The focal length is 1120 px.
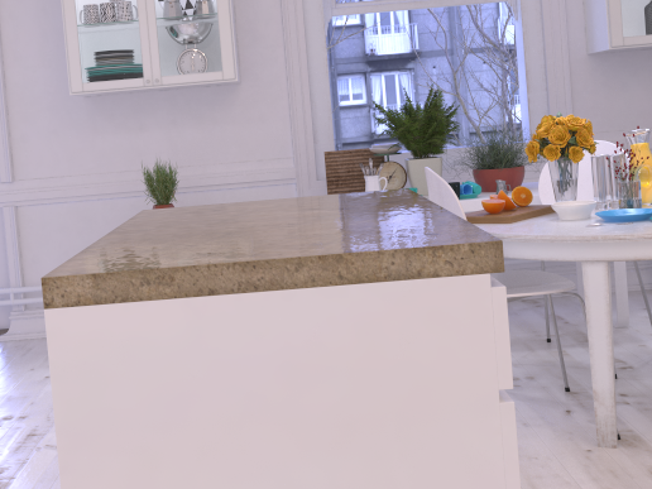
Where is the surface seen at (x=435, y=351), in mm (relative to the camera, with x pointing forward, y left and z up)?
(1607, -153, -151)

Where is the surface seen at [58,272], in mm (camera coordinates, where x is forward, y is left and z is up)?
(1620, 390, -41)

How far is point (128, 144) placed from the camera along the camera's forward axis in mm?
5784

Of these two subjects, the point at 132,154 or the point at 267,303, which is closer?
the point at 267,303

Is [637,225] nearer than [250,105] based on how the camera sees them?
Yes

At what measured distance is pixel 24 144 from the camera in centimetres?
576

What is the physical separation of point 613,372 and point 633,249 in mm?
367

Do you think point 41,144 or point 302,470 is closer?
point 302,470

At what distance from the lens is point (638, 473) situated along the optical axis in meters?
3.14

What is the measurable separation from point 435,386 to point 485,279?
17cm

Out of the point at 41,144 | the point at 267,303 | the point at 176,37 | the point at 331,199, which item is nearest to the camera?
the point at 267,303

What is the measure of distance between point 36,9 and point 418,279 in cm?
458

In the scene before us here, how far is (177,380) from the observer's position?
1.60 m

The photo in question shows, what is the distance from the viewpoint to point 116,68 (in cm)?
535

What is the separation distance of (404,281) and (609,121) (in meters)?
4.54

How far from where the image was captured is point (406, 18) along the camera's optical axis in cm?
907

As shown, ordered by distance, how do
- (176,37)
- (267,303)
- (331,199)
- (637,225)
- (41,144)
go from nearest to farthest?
(267,303) → (331,199) → (637,225) → (176,37) → (41,144)

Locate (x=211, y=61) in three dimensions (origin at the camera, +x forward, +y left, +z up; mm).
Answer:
(5360, 553, 887)

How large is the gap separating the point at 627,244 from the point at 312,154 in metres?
2.77

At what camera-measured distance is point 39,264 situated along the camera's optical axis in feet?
19.1

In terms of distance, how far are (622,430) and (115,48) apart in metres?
3.04

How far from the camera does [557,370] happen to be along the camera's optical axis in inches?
171

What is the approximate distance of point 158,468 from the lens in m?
1.61
